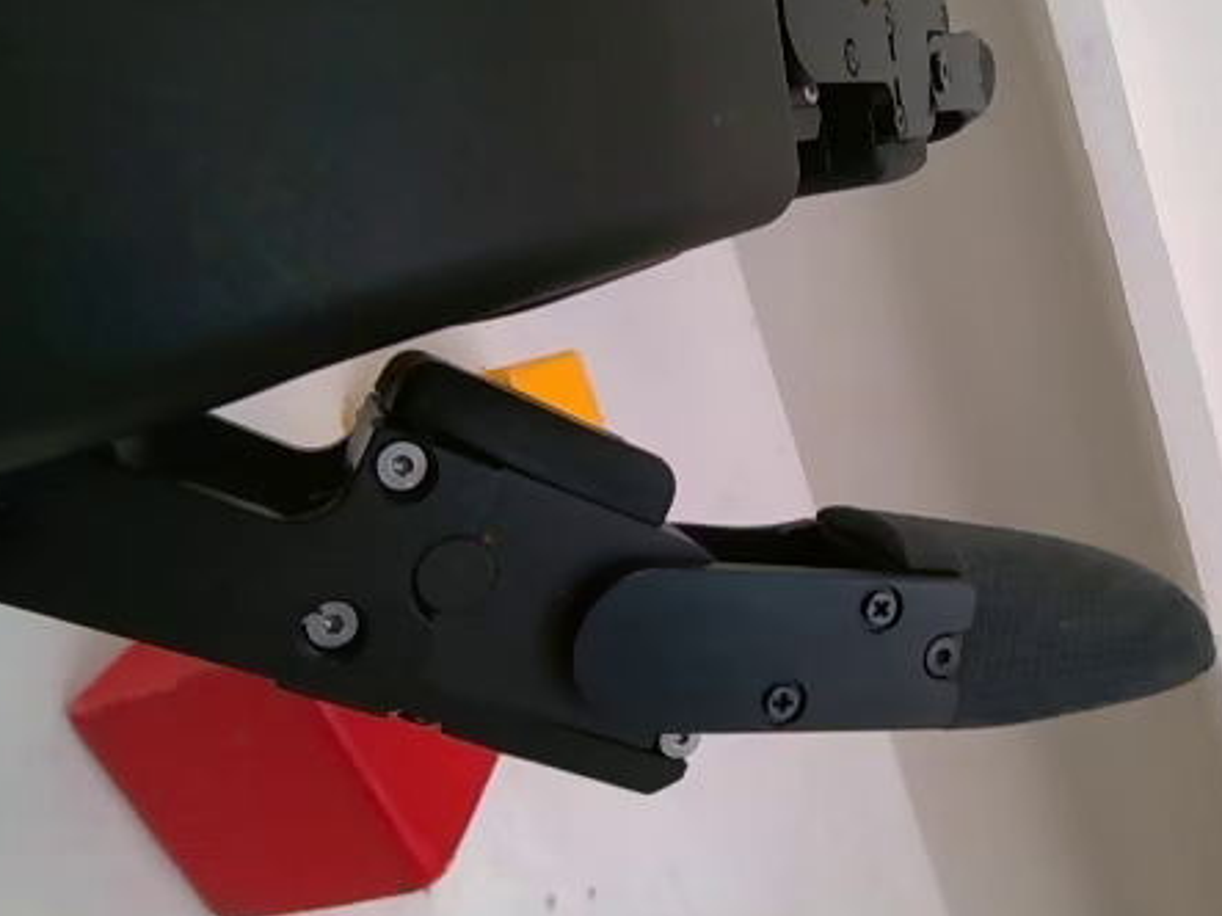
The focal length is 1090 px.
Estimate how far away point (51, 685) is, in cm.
16.1
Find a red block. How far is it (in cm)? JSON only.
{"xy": [268, 773], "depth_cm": 16.5}
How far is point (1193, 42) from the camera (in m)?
0.595
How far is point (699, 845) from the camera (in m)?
0.377
